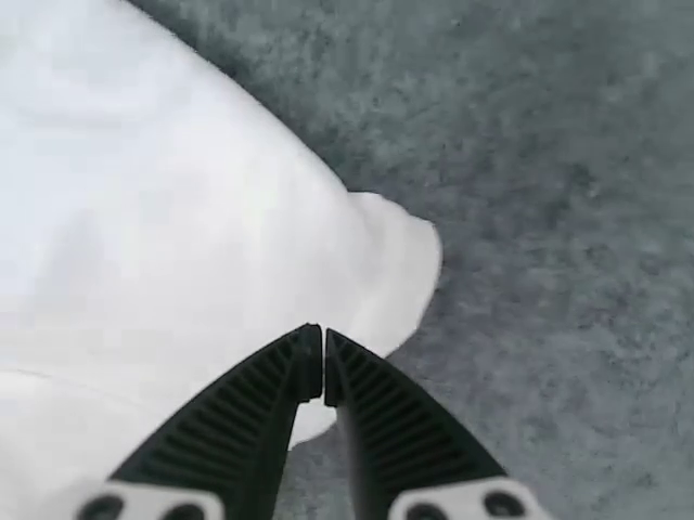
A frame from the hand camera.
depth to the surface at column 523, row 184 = 20.4 centimetres
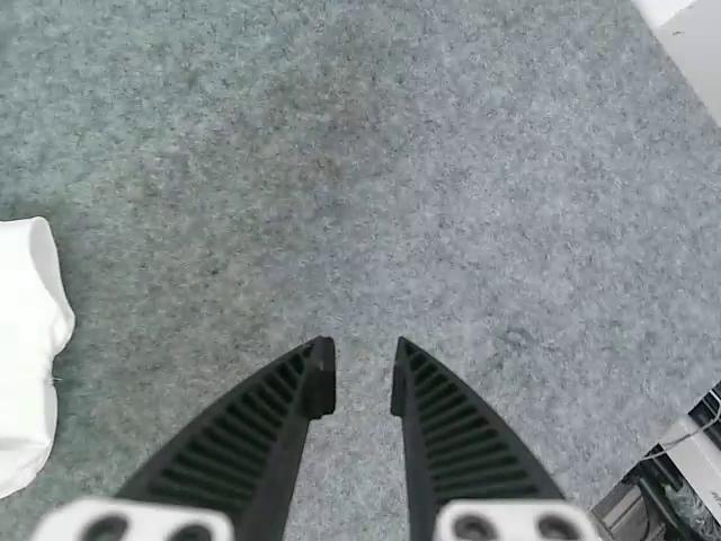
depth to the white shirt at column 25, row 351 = 23.0 centimetres
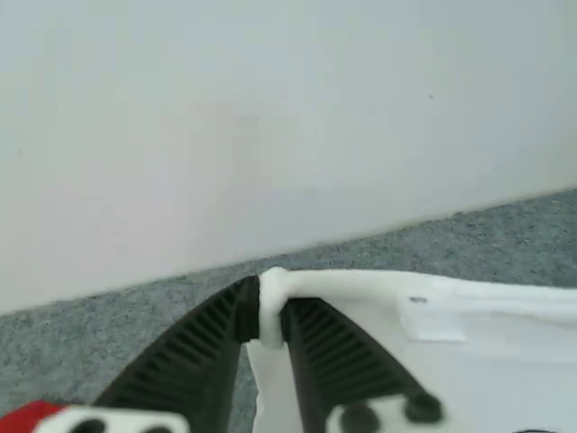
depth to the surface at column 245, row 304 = 11.8 centimetres
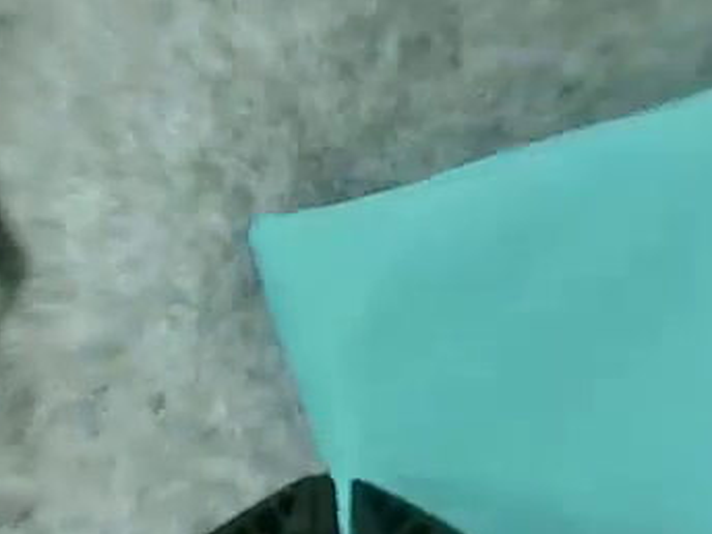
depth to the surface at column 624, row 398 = 14.3 centimetres
